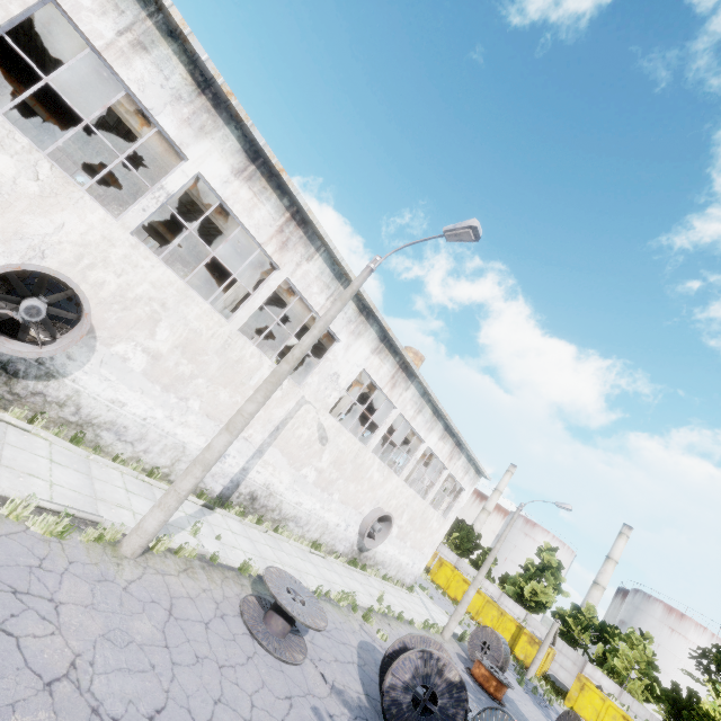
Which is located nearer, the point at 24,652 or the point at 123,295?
the point at 24,652

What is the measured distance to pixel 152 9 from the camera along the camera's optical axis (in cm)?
878

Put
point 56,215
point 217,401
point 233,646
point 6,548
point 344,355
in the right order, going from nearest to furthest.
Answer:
1. point 6,548
2. point 233,646
3. point 56,215
4. point 217,401
5. point 344,355

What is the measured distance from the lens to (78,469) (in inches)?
359

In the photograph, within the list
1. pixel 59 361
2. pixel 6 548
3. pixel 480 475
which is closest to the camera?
pixel 6 548

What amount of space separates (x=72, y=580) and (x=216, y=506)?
7.13 meters

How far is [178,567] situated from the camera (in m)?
8.42

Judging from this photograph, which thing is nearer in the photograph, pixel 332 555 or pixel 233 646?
pixel 233 646

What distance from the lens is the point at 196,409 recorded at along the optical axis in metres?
12.2

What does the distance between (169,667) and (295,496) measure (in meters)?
10.5

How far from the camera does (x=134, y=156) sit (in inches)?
789

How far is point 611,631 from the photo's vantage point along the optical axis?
3762cm

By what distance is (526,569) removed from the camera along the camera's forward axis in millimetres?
42219

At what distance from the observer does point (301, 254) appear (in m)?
13.1

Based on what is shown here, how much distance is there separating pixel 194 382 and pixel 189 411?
104cm

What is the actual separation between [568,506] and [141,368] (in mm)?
23086

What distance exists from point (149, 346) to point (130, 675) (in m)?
8.04

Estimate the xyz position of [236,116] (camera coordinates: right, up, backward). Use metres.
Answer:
(-3.60, 7.06, -10.43)

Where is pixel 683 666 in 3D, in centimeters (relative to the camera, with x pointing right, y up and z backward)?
(4482, -4247, -5006)

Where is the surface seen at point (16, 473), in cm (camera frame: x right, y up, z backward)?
(-700, -230, -733)

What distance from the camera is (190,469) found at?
7992 mm

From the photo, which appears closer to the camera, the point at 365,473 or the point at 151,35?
the point at 151,35

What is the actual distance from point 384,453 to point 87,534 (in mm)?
37415
